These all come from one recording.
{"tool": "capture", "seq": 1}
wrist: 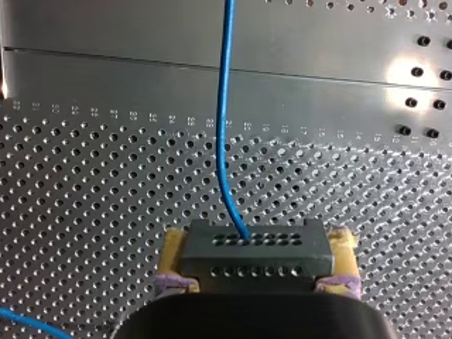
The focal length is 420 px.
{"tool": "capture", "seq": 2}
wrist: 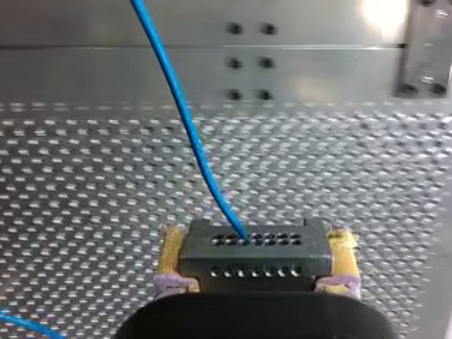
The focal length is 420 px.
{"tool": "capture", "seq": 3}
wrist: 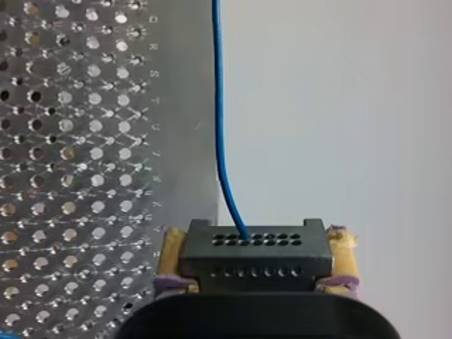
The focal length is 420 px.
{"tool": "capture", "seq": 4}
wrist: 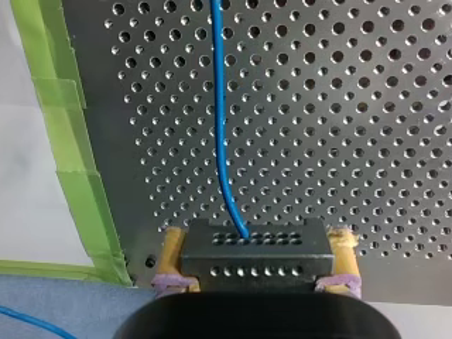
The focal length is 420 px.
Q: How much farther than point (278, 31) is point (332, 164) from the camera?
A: The gap is 4.7 centimetres.
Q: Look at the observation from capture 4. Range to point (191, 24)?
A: Roughly 31.9 centimetres from the viewpoint.
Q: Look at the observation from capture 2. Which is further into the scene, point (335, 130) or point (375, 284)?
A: That would be point (375, 284).
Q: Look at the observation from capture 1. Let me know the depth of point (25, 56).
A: About 44.2 centimetres.
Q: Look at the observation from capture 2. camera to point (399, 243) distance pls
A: Looks like 48.7 centimetres.
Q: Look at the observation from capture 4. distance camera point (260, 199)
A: Somewhere near 39.0 centimetres.
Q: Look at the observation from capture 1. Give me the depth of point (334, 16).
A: About 41.5 centimetres.
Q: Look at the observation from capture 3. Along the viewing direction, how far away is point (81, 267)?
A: Around 32.4 centimetres.
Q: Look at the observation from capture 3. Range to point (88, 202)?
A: 32.3 centimetres from the camera.
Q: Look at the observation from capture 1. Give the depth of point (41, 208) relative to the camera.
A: 48.7 centimetres or so.
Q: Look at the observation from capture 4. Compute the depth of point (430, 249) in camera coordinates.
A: 38.2 centimetres, roughly.
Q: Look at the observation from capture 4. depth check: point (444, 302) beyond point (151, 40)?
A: Yep.
